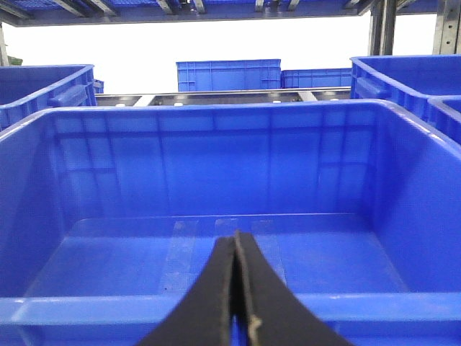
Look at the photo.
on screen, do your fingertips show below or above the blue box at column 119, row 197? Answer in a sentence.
The fingertips appear below the blue box at column 119, row 197 in the picture.
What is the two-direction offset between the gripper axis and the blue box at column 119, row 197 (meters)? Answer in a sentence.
Aligning the claw with the blue box at column 119, row 197 in the gripper frame takes 0.147 m left and 0.134 m down.
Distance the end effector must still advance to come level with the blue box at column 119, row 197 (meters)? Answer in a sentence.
Along the gripper's pointing direction, the blue box at column 119, row 197 lies ahead of the fingertips by 0.329 m.
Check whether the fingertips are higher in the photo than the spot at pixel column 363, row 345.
Yes.
